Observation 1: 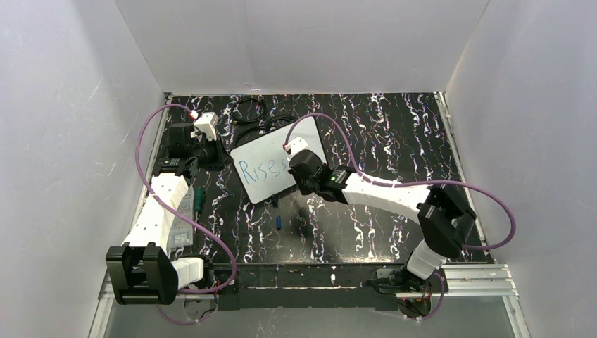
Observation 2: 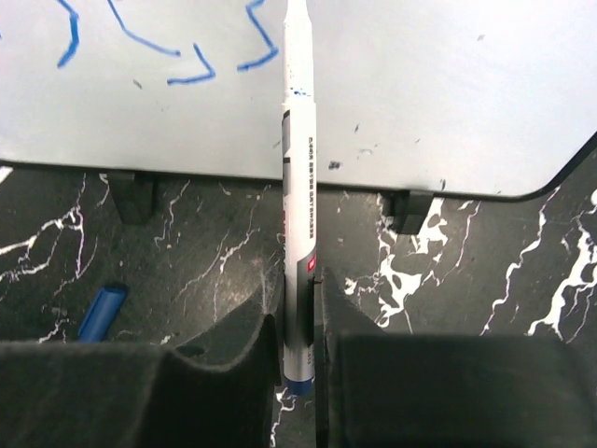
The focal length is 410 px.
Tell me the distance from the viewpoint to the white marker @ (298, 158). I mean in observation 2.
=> About 11.6cm
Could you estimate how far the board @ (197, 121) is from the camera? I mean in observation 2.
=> About 18.0cm
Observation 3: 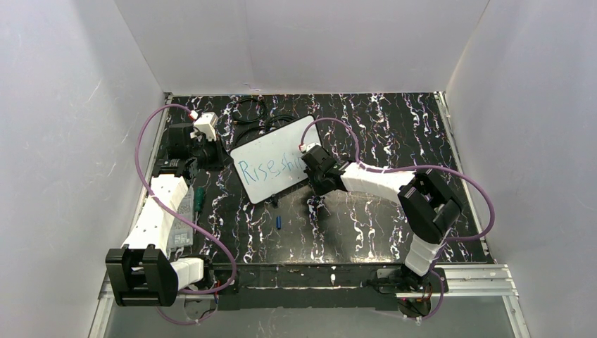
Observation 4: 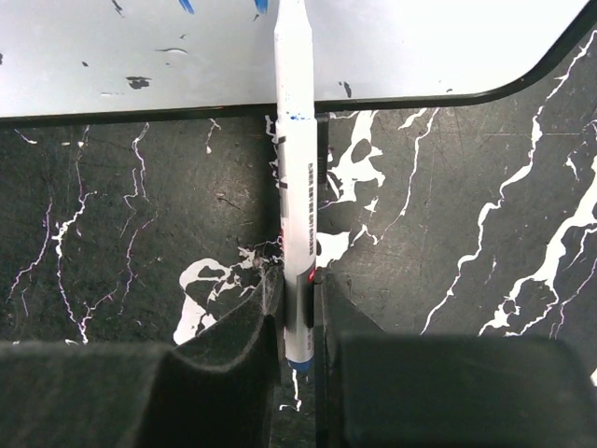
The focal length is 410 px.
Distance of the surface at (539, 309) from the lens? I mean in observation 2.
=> About 24.4cm
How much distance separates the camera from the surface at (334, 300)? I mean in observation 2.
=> About 10.7cm
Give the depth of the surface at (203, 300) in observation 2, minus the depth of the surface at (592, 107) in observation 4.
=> 9.5cm
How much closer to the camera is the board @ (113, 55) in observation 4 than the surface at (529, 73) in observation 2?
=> 4.5cm
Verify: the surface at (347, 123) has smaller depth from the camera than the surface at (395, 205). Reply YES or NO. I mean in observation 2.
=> YES
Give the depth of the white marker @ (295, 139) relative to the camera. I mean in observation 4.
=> About 10.1cm
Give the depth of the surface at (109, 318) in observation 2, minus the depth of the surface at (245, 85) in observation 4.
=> 12.1cm
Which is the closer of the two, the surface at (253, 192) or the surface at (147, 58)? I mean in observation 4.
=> The surface at (147, 58)
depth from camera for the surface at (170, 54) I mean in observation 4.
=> About 9.9cm
